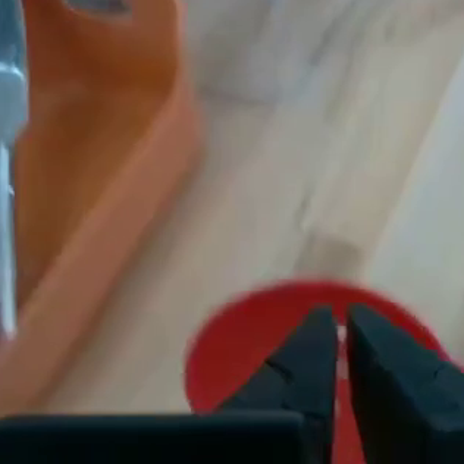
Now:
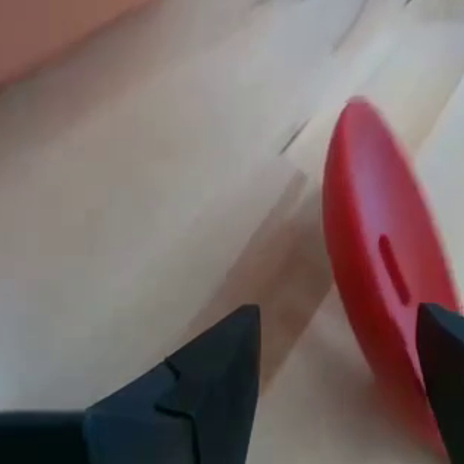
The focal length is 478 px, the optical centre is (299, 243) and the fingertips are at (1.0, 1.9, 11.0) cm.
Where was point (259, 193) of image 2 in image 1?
[280, 267]
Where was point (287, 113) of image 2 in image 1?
[296, 192]
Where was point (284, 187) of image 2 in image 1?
[299, 253]
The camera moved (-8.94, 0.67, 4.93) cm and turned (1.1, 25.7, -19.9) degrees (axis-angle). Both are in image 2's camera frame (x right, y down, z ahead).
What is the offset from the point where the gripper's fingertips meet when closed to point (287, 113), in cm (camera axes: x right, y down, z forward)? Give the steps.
In image 1: (296, 192)
Lens distortion: small
Corrected for the turn = (296, 192) rotated by (-1.1, -25.7, 19.9) degrees = (89, 159)
Disparity in x = 89 - 287 = -198 px
Pixels from centre = 89 - 299 = -210 px
Depth = (focal length * move right - pixels from centre * move ahead) / disparity = (478 * (-8.94) - (-210) * 4.93) / (-198) = (-4273.32 - (-1035.3)) / (-198) = -3238.02 / (-198) = 16.4 cm
Right of the camera = (x - centre x) * depth / focal length = (287 - 299) * 16.4 / 478 = -0.4 cm
Down from the camera = (y - centre y) * depth / focal length = (113 - 243) * 16.4 / 478 = -4.5 cm
From the fingertips = (right, down, depth) - fingertips = (-0.4, -4.5, 16.4) - (1.0, 1.9, 11.0) = (-1.4, -6.4, 5.4) cm
Between the fingers? no
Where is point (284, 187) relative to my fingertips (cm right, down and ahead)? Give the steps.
In image 1: (299, 253)
Lens distortion: small
Corrected for the turn = (299, 253) rotated by (-1.1, -25.7, 19.9) degrees = (68, 223)
Disparity in x = 68 - 284 = -216 px
Pixels from centre = 68 - 299 = -231 px
Depth = (focal length * move right - pixels from centre * move ahead) / disparity = (478 * (-8.94) - (-231) * 4.93) / (-216) = (-4273.32 - (-1138.83)) / (-216) = -3134.49 / (-216) = 14.5 cm
Right of the camera = (x - centre x) * depth / focal length = (284 - 299) * 14.5 / 478 = -0.5 cm
Down from the camera = (y - centre y) * depth / focal length = (187 - 243) * 14.5 / 478 = -1.7 cm
From the fingertips = (right, down, depth) - fingertips = (-0.5, -1.7, 14.5) - (1.0, 1.9, 11.0) = (-1.5, -3.6, 3.5) cm
Between the fingers? no
